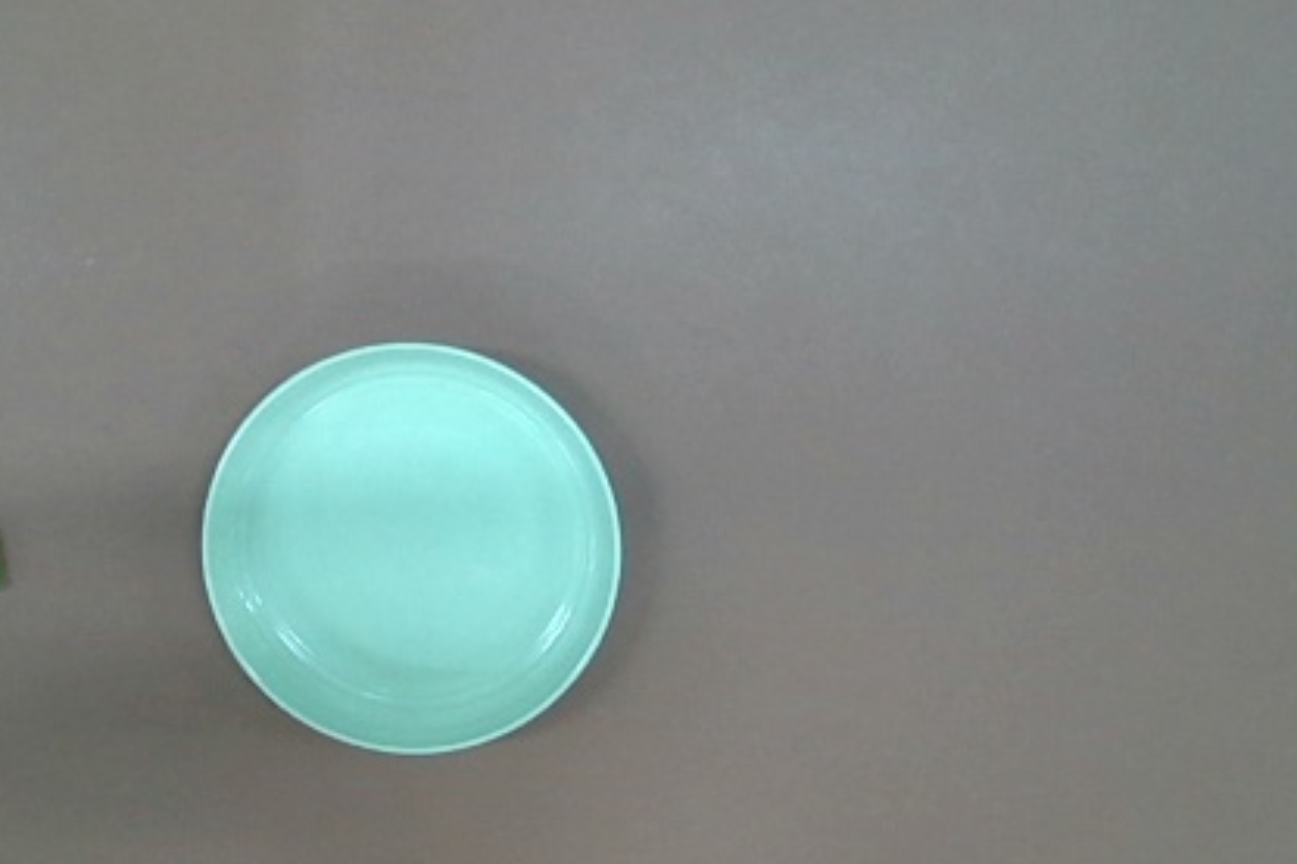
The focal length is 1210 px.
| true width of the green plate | 19.6 cm |
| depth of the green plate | 58.9 cm |
